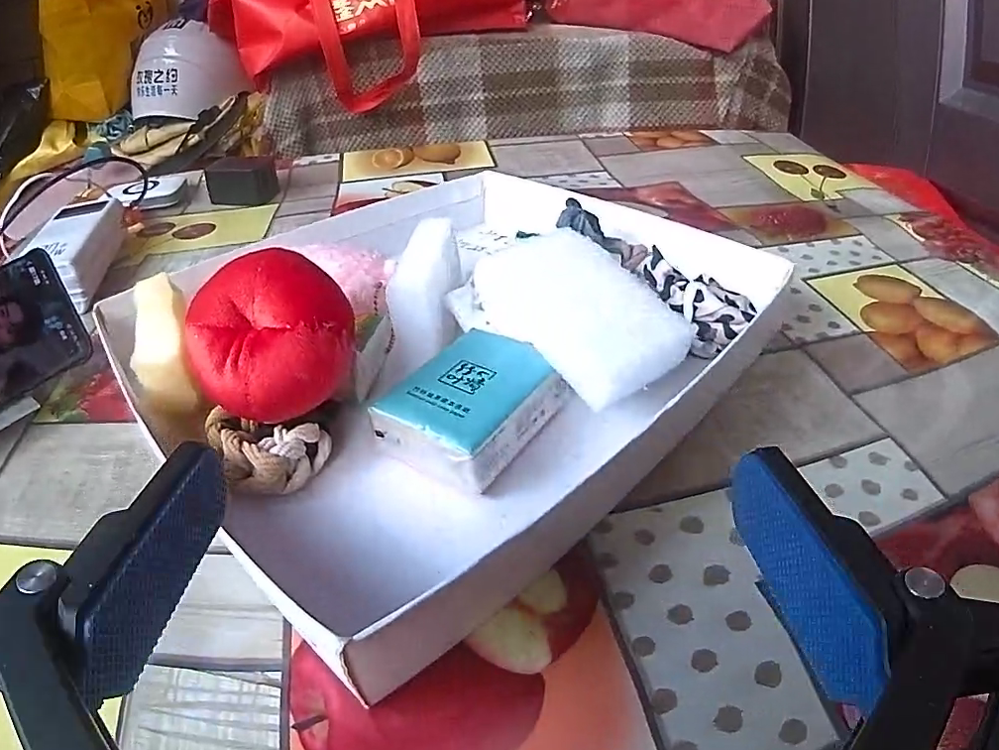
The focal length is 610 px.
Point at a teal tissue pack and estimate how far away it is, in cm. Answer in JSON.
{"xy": [462, 418], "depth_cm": 22.0}
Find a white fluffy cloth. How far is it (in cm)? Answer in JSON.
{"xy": [555, 293], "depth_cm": 25.1}
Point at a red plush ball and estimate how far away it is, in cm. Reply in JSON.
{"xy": [269, 332], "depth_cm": 21.2}
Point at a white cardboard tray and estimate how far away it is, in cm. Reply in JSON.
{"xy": [385, 565], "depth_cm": 19.2}
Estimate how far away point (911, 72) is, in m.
0.730
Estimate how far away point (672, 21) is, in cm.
72.4
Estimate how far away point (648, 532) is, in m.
0.205
